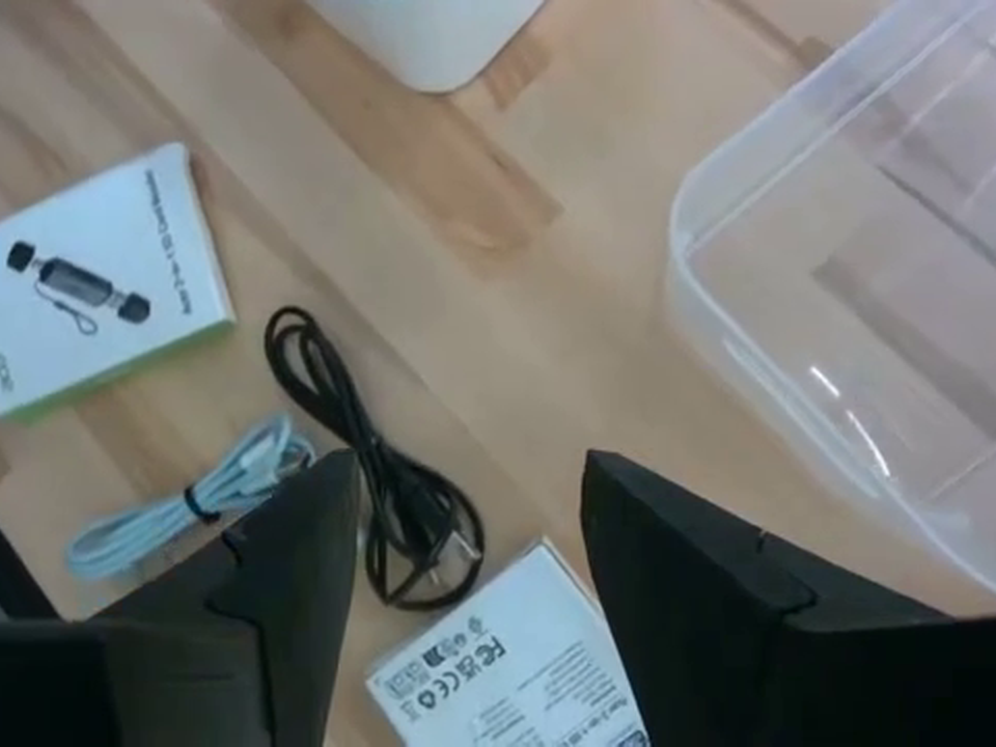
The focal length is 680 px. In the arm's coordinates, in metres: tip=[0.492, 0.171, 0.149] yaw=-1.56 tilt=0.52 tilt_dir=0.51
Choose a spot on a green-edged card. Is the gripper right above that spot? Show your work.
Green-edged card: at (98, 264)
Where the gripper would land: (552, 460)
Gap right in the picture ≈ -0.188 m
Gap up in the picture ≈ 0.081 m
Picture right, in the arm's axes = (cos(yaw), sin(yaw)) = (cos(-1.56), sin(-1.56)) = (0.011, -1.000)
Picture up, in the arm's axes = (-sin(yaw), cos(yaw)) = (1.000, 0.011)
Move = gap right × picture right + gap up × picture up = -0.188 × (0.011, -1.000) + 0.081 × (1.000, 0.011) = (0.079, 0.189) m
Goal = tip + move = (0.492, 0.171) + (0.079, 0.189) = (0.571, 0.360) m
Length of the move = √(0.079² + 0.189²) = 0.205 m
Lined up (within 0.02 m)? 0.205 ≥ 0.02, so no
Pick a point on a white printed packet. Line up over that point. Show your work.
White printed packet: at (515, 654)
Where the gripper would land: (552, 460)
Gap right in the picture ≈ -0.012 m
Gap up in the picture ≈ -0.068 m
Picture right, in the arm's axes = (cos(yaw), sin(yaw)) = (cos(-1.56), sin(-1.56)) = (0.011, -1.000)
Picture up, in the arm's axes = (-sin(yaw), cos(yaw)) = (1.000, 0.011)
Move = gap right × picture right + gap up × picture up = -0.012 × (0.011, -1.000) + (-0.068) × (1.000, 0.011) = (-0.068, 0.011) m
Goal = tip + move = (0.492, 0.171) + (-0.068, 0.011) = (0.424, 0.182) m
Length of the move = √((-0.068)² + 0.011²) = 0.069 m
Lined up to begin with (within 0.02 m)? 0.069 ≥ 0.02, so no
